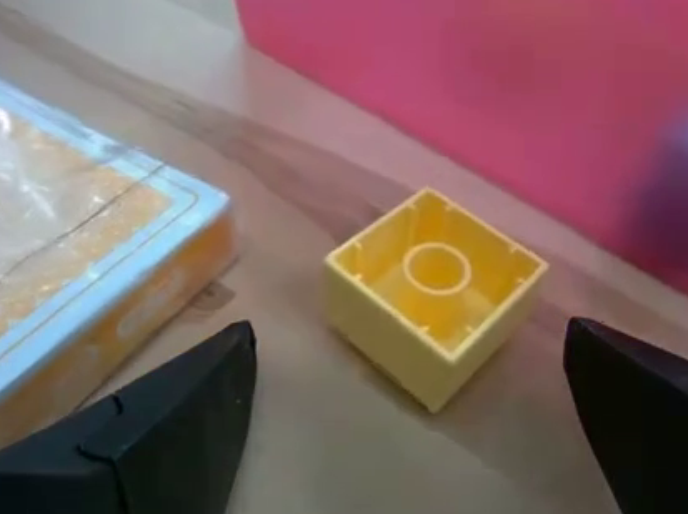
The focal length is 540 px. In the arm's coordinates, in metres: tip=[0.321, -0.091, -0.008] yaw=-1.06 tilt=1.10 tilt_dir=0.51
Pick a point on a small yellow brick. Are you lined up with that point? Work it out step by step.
Small yellow brick: pixel (435, 290)
Where the gripper would land if lowered straight down: (424, 349)
Error right in the picture ≈ 0.003 m
Error up in the picture ≈ 0.013 m
Picture right, in the arm's axes = (cos(yaw), sin(yaw)) = (cos(-1.06), sin(-1.06)) = (0.489, -0.872)
Picture up, in the arm's axes = (-sin(yaw), cos(yaw)) = (0.872, 0.489)
Move = error right · picture right + error up · picture up = 0.003 · (0.489, -0.872) + 0.013 · (0.872, 0.489) = (0.013, 0.004) m
Target = tip + move = (0.321, -0.091) + (0.013, 0.004) = (0.334, -0.087) m
Length of the move = √(0.013² + 0.004²) = 0.014 m
Lined up (within 0.02 m)? 0.014 < 0.02, so yes
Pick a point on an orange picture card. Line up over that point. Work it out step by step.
Orange picture card: pixel (2, 323)
Where the gripper would land if lowered straight down: (424, 349)
Error right in the picture ≈ -0.079 m
Error up in the picture ≈ -0.003 m
Picture right, in the arm's axes = (cos(yaw), sin(yaw)) = (cos(-1.06), sin(-1.06)) = (0.489, -0.872)
Picture up, in the arm's axes = (-sin(yaw), cos(yaw)) = (0.872, 0.489)
Move = error right · picture right + error up · picture up = -0.079 · (0.489, -0.872) + (-0.003) · (0.872, 0.489) = (-0.041, 0.067) m
Target = tip + move = (0.321, -0.091) + (-0.041, 0.067) = (0.280, -0.024) m
Length of the move = √((-0.041)² + 0.067²) = 0.079 m
Lined up before the move (within 0.02 m)? 0.079 ≥ 0.02, so no
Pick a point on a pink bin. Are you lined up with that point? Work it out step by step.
Pink bin: pixel (542, 113)
Where the gripper would land if lowered straight down: (424, 349)
Error right in the picture ≈ 0.030 m
Error up in the picture ≈ 0.053 m
Picture right, in the arm's axes = (cos(yaw), sin(yaw)) = (cos(-1.06), sin(-1.06)) = (0.489, -0.872)
Picture up, in the arm's axes = (-sin(yaw), cos(yaw)) = (0.872, 0.489)
Move = error right · picture right + error up · picture up = 0.030 · (0.489, -0.872) + 0.053 · (0.872, 0.489) = (0.061, 0.000) m
Target = tip + move = (0.321, -0.091) + (0.061, 0.000) = (0.382, -0.091) m
Length of the move = √(0.061² + 0.000²) = 0.061 m
Lined up (within 0.02 m)? 0.061 ≥ 0.02, so no
